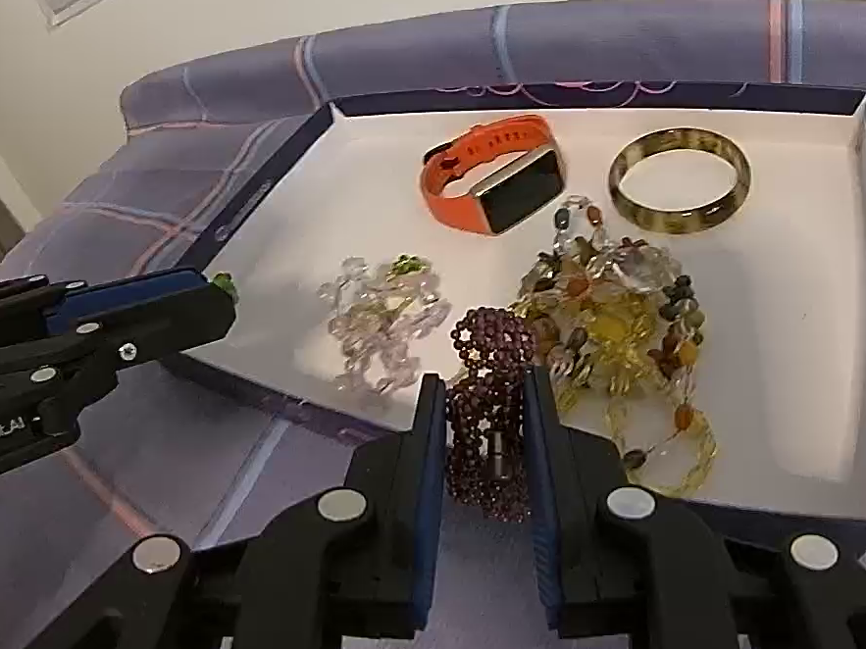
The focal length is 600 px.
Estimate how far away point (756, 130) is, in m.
0.244
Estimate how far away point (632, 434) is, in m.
0.172
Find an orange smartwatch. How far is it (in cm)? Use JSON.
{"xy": [523, 186], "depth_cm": 25.2}
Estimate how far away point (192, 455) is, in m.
0.217
